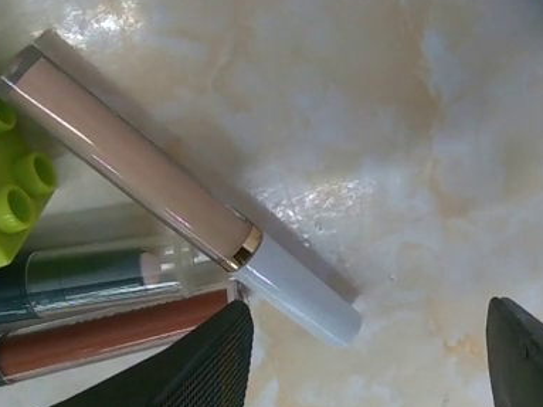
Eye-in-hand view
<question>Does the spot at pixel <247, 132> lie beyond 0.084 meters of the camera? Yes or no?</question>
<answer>yes</answer>
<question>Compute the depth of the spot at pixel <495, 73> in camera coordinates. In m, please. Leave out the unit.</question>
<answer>0.143</answer>
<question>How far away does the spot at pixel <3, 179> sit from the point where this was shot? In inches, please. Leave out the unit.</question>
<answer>5.5</answer>
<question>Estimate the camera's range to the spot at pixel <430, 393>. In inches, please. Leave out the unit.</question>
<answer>7.7</answer>
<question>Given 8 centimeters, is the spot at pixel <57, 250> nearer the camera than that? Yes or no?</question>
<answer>no</answer>
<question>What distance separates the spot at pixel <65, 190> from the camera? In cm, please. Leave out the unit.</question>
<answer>15.9</answer>
